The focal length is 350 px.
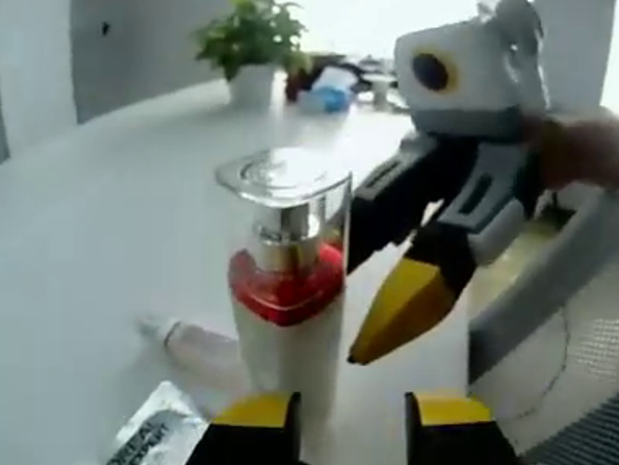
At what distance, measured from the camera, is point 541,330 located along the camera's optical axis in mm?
210

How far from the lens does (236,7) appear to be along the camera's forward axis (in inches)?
34.26

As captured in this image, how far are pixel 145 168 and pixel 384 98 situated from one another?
32.50 inches

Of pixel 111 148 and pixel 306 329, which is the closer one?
pixel 306 329

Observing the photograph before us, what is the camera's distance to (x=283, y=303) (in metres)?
0.119

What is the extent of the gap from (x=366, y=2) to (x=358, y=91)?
1219 millimetres

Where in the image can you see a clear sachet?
[138, 439]

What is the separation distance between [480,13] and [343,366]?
238 mm

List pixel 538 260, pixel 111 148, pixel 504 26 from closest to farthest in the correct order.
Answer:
pixel 504 26 < pixel 538 260 < pixel 111 148

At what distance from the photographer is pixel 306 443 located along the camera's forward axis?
7.18 inches

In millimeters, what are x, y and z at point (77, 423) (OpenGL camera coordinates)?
(-169, -131, -175)

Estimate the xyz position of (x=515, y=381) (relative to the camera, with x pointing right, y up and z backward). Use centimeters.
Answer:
(16.1, -11.7, -21.9)

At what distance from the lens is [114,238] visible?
14.72 inches

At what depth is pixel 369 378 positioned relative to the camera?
8.91 inches

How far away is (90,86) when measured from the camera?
7.952 ft

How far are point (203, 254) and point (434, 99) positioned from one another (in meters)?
0.271

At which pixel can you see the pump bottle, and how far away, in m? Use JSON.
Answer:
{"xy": [283, 285], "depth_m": 0.119}

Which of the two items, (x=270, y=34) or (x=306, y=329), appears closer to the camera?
(x=306, y=329)

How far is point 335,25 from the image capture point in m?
1.978
